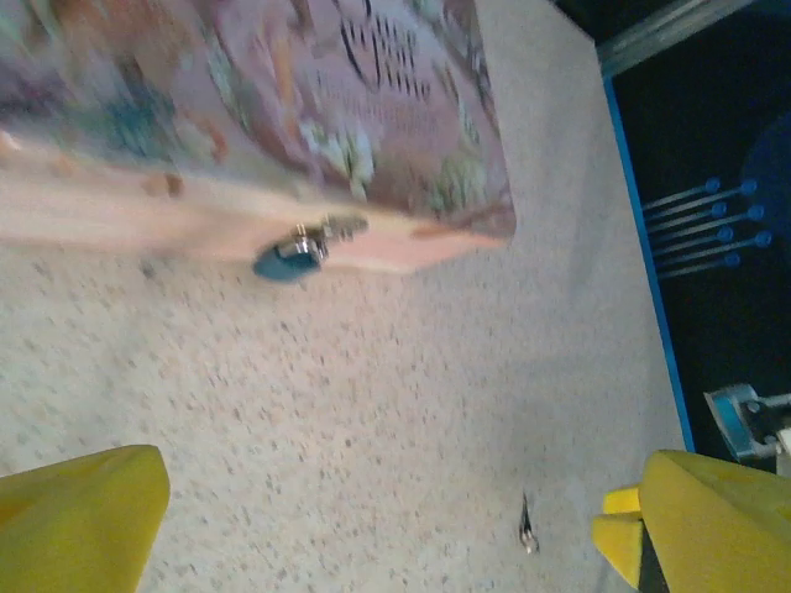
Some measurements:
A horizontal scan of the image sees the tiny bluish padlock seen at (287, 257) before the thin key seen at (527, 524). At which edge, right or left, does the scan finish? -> Right
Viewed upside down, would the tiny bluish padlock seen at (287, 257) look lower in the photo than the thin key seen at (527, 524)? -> Yes
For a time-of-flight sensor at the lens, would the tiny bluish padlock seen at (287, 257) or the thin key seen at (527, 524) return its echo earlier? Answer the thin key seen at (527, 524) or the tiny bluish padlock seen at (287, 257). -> The tiny bluish padlock
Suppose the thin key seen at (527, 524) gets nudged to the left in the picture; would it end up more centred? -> Yes
